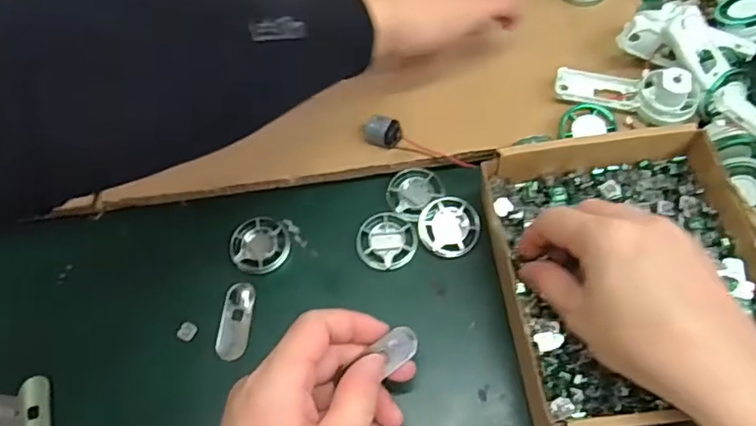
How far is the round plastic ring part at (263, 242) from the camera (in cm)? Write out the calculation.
Edges: (228, 246), (291, 246)
Physical size ≈ 4.3 cm
Apparent size = 291 - 228 = 63 px
Focal length ≈ 570 px
Distance = focal length * physical size / apparent size = 570 * 4.3 / 63 = 38.9 cm
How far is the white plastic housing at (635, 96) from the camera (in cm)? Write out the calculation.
Edges: (555, 95), (701, 95)
Physical size ≈ 10.0 cm
Apparent size = 701 - 555 = 146 px
Distance = focal length * physical size / apparent size = 570 * 10.0 / 146 = 39.0 cm
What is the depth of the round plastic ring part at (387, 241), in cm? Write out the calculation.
Edges: (355, 241), (418, 241)
Physical size ≈ 4.3 cm
Apparent size = 418 - 355 = 63 px
Distance = focal length * physical size / apparent size = 570 * 4.3 / 63 = 38.9 cm
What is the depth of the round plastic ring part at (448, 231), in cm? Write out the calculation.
Edges: (417, 227), (480, 227)
Physical size ≈ 4.3 cm
Apparent size = 480 - 417 = 63 px
Distance = focal length * physical size / apparent size = 570 * 4.3 / 63 = 38.9 cm
